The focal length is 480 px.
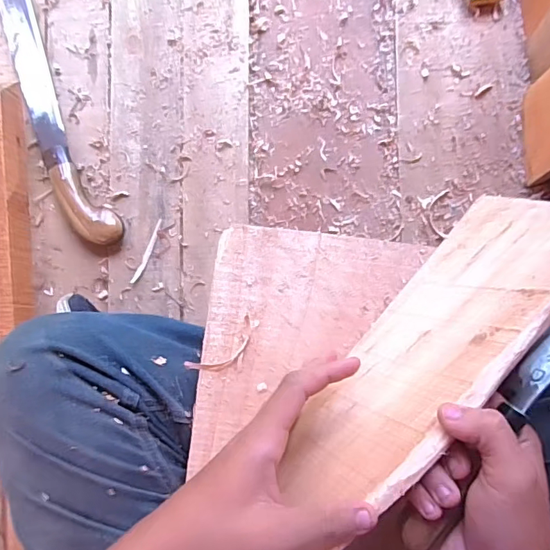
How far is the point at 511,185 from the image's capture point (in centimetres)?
62.0

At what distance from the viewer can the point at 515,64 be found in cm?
65.3

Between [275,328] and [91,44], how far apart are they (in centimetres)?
49.3

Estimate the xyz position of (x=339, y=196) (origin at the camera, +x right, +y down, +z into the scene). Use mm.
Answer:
(77, -94, 621)

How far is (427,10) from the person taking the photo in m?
0.666

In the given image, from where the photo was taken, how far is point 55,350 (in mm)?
340

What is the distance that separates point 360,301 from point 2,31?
59.6cm

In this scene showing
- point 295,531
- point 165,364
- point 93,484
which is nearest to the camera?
point 295,531

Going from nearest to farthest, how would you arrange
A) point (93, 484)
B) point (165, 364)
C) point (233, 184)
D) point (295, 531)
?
point (295, 531) → point (93, 484) → point (165, 364) → point (233, 184)

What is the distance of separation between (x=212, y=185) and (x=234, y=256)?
235 millimetres

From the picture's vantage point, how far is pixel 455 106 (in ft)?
2.099

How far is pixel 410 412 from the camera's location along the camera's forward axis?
28.6cm

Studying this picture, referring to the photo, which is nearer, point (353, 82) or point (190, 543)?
point (190, 543)

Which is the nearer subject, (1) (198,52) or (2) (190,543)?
(2) (190,543)

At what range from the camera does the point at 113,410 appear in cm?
34.2

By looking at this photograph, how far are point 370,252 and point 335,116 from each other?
278 mm

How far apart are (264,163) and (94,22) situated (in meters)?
0.294

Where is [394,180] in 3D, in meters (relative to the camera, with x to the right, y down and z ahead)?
(0.144, -0.111, 0.622)

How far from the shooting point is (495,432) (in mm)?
242

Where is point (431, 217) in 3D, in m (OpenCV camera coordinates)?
(0.187, -0.065, 0.610)

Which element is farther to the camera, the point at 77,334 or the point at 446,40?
the point at 446,40

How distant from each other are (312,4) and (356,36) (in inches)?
2.82

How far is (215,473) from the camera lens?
254 millimetres
